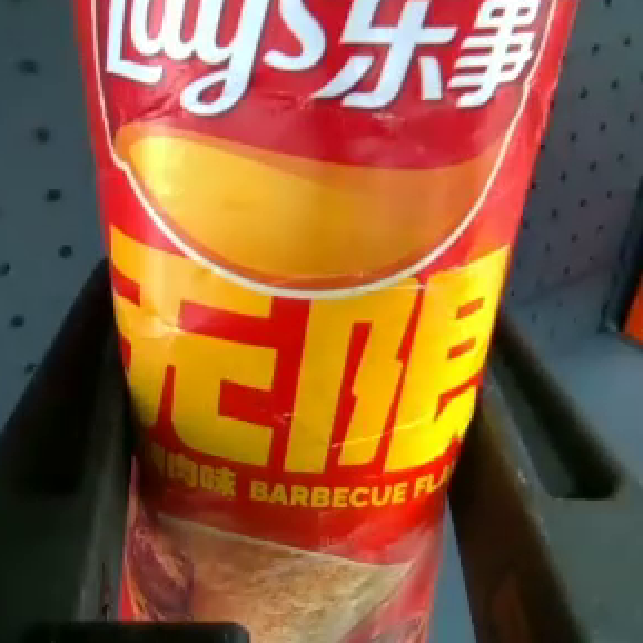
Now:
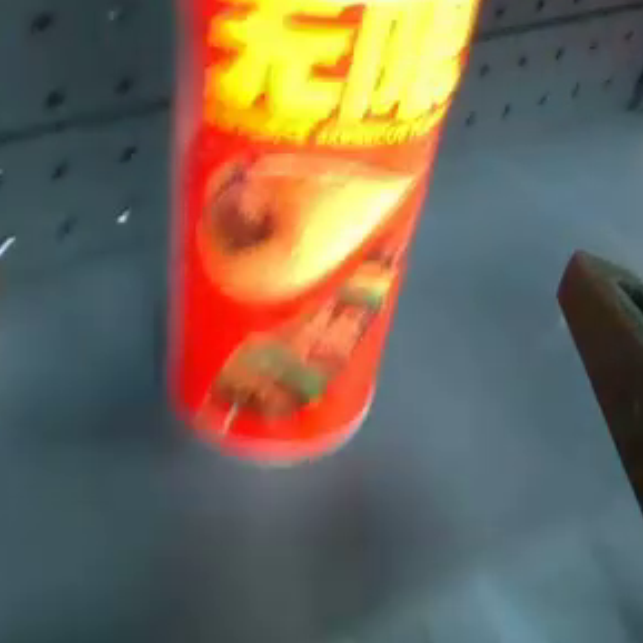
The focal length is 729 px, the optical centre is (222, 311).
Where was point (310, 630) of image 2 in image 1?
out of view
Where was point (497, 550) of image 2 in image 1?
out of view
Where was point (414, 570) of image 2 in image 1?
out of view
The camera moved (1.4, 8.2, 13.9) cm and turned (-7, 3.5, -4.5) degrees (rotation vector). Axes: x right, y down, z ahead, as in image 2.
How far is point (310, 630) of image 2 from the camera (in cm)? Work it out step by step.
In image 1: out of view, so can't triangulate
Depth by eye ≈ 17.5 cm
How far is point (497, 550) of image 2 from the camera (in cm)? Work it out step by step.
In image 1: out of view, so can't triangulate
Depth by eye ≈ 19.2 cm
